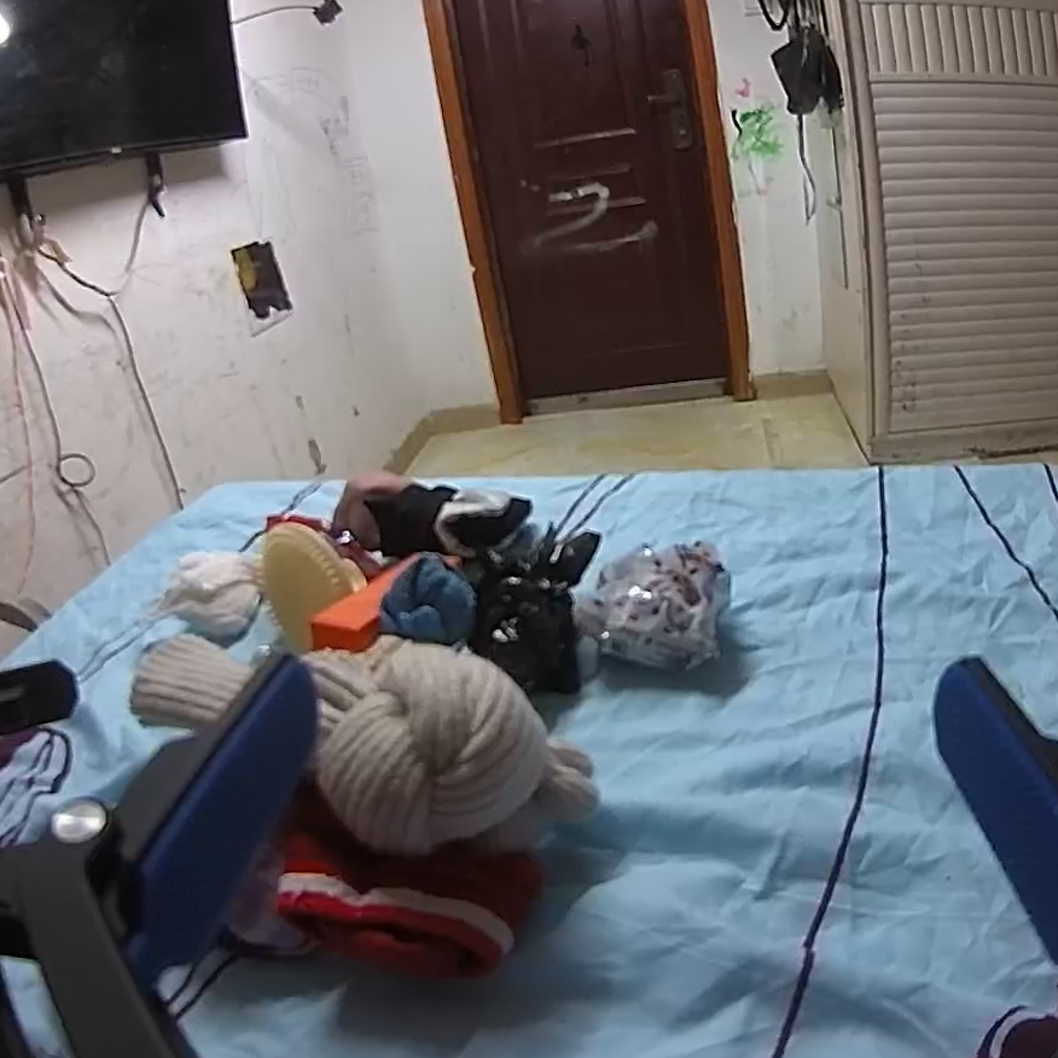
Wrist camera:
Depth reading at the crumpled white tissue in mm?
Answer: Close to 334 mm.
Teleop here, how wide is the crumpled patterned bag so I can set the jaws in mm?
Answer: It's about 58 mm across.
Give the depth of the red sock relative to the camera. Answer in mm.
Answer: 160 mm or so.
In terms of distance to the camera, which is greater: the beige knitted hat or the crumpled patterned bag?
Answer: Probably the crumpled patterned bag.
Tell me how far into the scene the black wrapper sits, measured from the camera. Answer in mm.
Answer: Around 275 mm.
